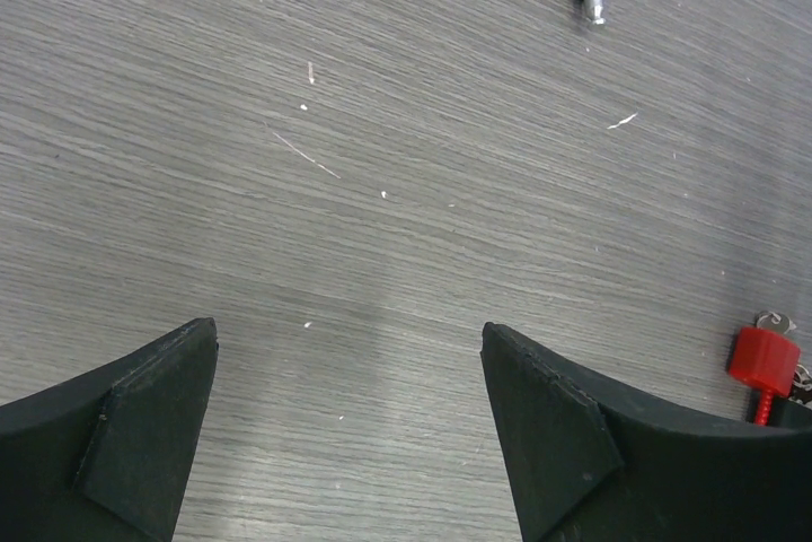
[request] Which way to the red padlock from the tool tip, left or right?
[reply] From what I can see, right.
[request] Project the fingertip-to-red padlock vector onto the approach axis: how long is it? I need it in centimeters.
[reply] Approx. 6.0 cm.
